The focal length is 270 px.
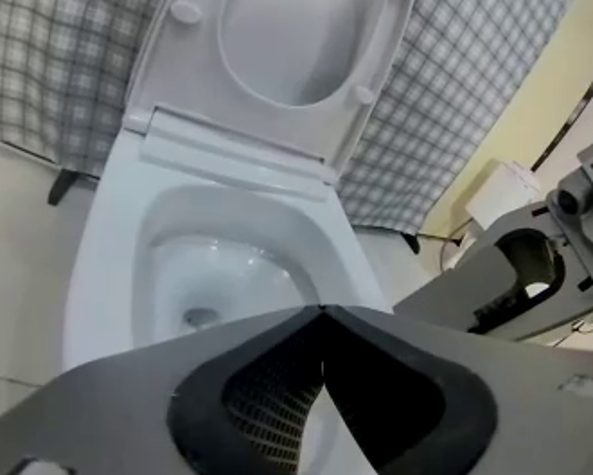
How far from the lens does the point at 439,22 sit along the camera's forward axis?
551 mm

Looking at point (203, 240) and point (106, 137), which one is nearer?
point (203, 240)

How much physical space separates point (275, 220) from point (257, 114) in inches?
6.65

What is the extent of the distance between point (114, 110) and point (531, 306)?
818 millimetres

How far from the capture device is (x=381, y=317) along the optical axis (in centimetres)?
10.3

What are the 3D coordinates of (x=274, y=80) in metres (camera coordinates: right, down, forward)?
(-0.040, -0.255, 0.393)

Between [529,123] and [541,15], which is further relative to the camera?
[529,123]

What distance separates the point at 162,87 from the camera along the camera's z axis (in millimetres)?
313

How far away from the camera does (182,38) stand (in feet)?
0.89

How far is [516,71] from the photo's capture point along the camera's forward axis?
75.3 cm

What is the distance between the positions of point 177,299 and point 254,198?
198 millimetres

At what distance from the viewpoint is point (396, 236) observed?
4.561 feet

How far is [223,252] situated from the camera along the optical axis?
0.47 meters

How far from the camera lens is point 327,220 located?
0.43m

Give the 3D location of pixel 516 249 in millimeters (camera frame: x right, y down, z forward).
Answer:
(172, 18, 184)

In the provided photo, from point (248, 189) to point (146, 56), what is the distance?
0.23m

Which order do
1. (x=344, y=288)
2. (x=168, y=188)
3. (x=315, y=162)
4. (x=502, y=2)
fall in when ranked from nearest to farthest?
(x=168, y=188), (x=344, y=288), (x=315, y=162), (x=502, y=2)

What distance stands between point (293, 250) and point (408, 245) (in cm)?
110.8

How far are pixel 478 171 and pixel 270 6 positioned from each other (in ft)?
4.21

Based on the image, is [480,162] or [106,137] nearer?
[106,137]

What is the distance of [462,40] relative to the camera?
61.1 centimetres

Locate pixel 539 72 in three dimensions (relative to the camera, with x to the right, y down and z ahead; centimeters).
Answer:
(108.8, -65.2, 78.9)

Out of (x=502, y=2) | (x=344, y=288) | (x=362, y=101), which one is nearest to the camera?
(x=344, y=288)
